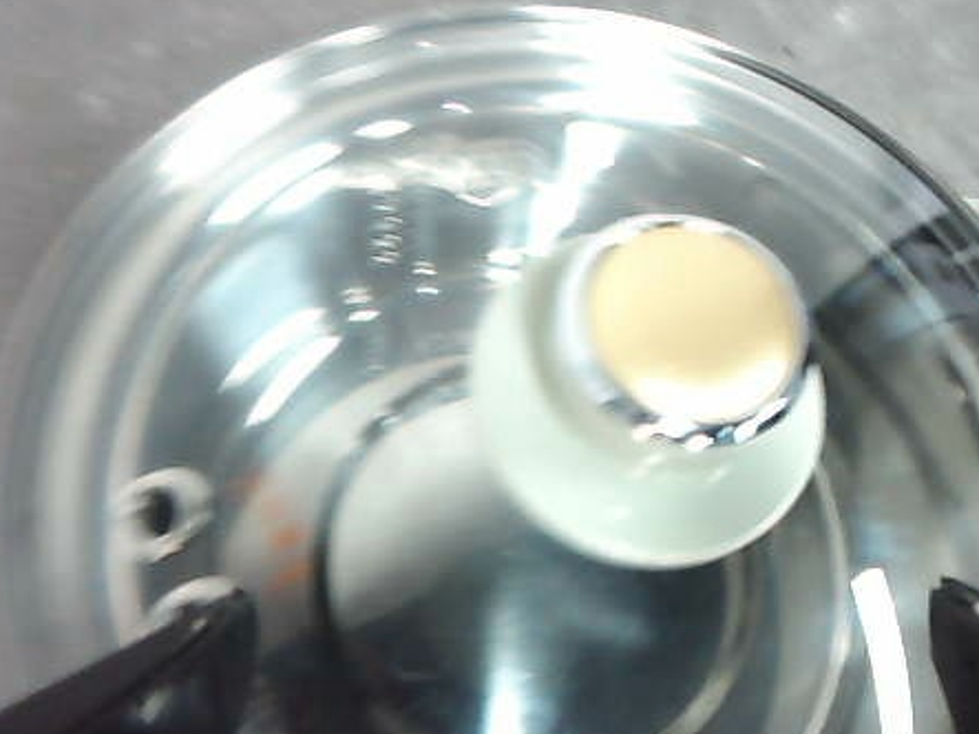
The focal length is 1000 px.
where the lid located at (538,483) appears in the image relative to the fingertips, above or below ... above
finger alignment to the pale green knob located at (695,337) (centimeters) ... 1.7 right; 2.4 up
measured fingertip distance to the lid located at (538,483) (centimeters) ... 5.1
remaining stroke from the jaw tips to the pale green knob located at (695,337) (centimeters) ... 5.0
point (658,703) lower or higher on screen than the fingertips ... lower
